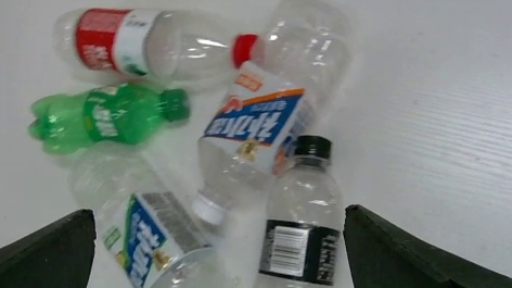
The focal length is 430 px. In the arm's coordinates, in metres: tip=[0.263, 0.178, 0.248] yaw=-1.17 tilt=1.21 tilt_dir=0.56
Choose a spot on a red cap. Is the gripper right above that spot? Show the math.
Red cap: at (243, 46)
Going straight down, the gripper lands at: (329, 254)
Gap right in the picture ≈ -0.058 m
Gap up in the picture ≈ 0.177 m
Picture right, in the arm's axes = (cos(yaw), sin(yaw)) = (cos(-1.17), sin(-1.17)) = (0.390, -0.921)
Picture up, in the arm's axes = (-sin(yaw), cos(yaw)) = (0.921, 0.390)
Move = gap right · picture right + gap up · picture up = -0.058 · (0.390, -0.921) + 0.177 · (0.921, 0.390) = (0.140, 0.122) m
Target = tip + move = (0.263, 0.178) + (0.140, 0.122) = (0.403, 0.300) m
Distance to move = √(0.140² + 0.122²) = 0.186 m
Lined up (within 0.02 m)? 0.186 ≥ 0.02, so no
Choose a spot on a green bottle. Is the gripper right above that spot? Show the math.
Green bottle: at (125, 113)
Going straight down, the gripper lands at: (329, 254)
Gap right in the picture ≈ -0.180 m
Gap up in the picture ≈ 0.137 m
Picture right, in the arm's axes = (cos(yaw), sin(yaw)) = (cos(-1.17), sin(-1.17)) = (0.390, -0.921)
Picture up, in the arm's axes = (-sin(yaw), cos(yaw)) = (0.921, 0.390)
Move = gap right · picture right + gap up · picture up = -0.180 · (0.390, -0.921) + 0.137 · (0.921, 0.390) = (0.056, 0.219) m
Target = tip + move = (0.263, 0.178) + (0.056, 0.219) = (0.319, 0.397) m
Distance to move = √(0.056² + 0.219²) = 0.226 m
Lined up (within 0.02 m)? 0.226 ≥ 0.02, so no
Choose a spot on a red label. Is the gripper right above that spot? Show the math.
Red label: at (98, 24)
Going straight down, the gripper lands at: (329, 254)
Gap right in the picture ≈ -0.201 m
Gap up in the picture ≈ 0.226 m
Picture right, in the arm's axes = (cos(yaw), sin(yaw)) = (cos(-1.17), sin(-1.17)) = (0.390, -0.921)
Picture up, in the arm's axes = (-sin(yaw), cos(yaw)) = (0.921, 0.390)
Move = gap right · picture right + gap up · picture up = -0.201 · (0.390, -0.921) + 0.226 · (0.921, 0.390) = (0.130, 0.273) m
Target = tip + move = (0.263, 0.178) + (0.130, 0.273) = (0.393, 0.451) m
Distance to move = √(0.130² + 0.273²) = 0.302 m
Lined up (within 0.02 m)? 0.302 ≥ 0.02, so no
